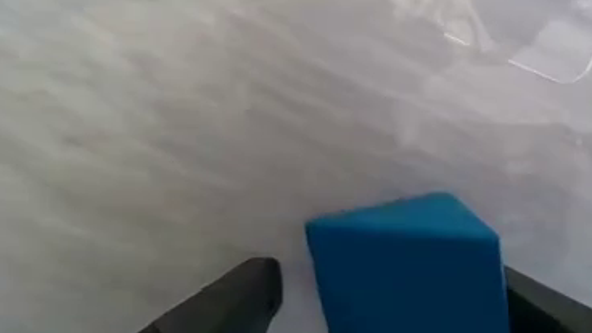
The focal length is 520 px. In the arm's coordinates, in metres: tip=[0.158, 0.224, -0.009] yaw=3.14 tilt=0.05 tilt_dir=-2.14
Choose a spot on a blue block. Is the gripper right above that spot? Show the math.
Blue block: pixel (409, 295)
Spot straight below the gripper: (376, 279)
Offset right in the image ~ 0.002 m
Offset up in the image ~ 0.009 m (measured in the arm's xy plane; from this camera angle, the point appears below the landing spot)
Image right, in the arm's axes = (cos(yaw), sin(yaw)) = (cos(3.14), sin(3.14)) = (-1.000, 0.002)
Image up, in the arm's axes = (-sin(yaw), cos(yaw)) = (-0.002, -1.000)
Move = offset right * image right + offset up * image up = 0.002 * (-1.000, 0.002) + 0.009 * (-0.002, -1.000) = (-0.002, -0.009) m
Target = tip + move = (0.158, 0.224) + (-0.002, -0.009) = (0.156, 0.215) m
Length of the move = sqrt((-0.002)**2 + (-0.009)**2) = 0.009 m
Lined up (within 0.02 m)? 0.009 < 0.02, so yes
